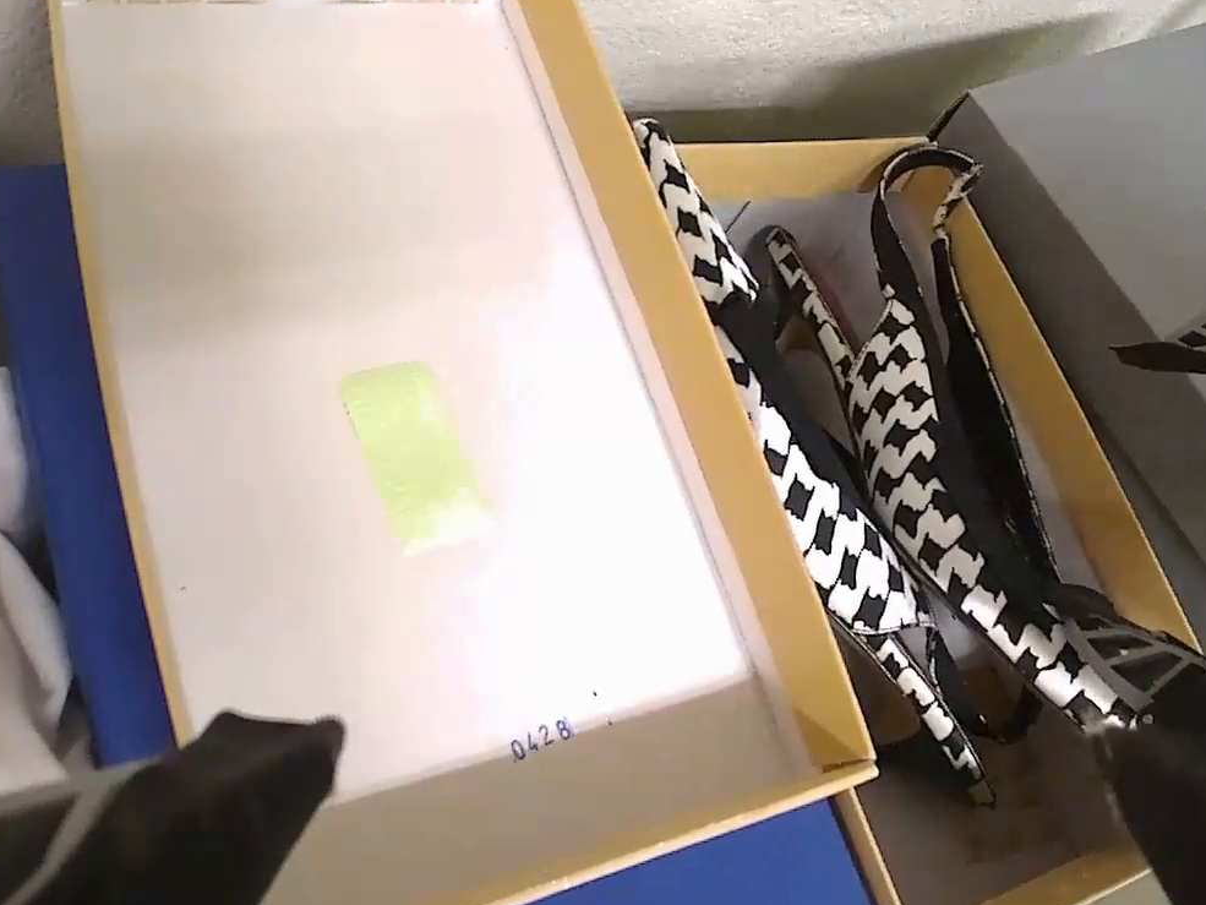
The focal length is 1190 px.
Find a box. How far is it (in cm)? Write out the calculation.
Pixel: (434, 452)
Endpoints: (117, 461), (696, 298)
Span in pixels = √((696 - 117)² + (461 - 298)²) = 602 px
Physical span ≈ 15.6 cm
Distance from the camera = focal length · physical span / span in pixels = 1190 · 15.6 / 602 = 30.8 cm
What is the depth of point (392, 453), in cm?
30.7
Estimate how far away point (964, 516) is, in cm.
37.7
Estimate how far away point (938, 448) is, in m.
0.391
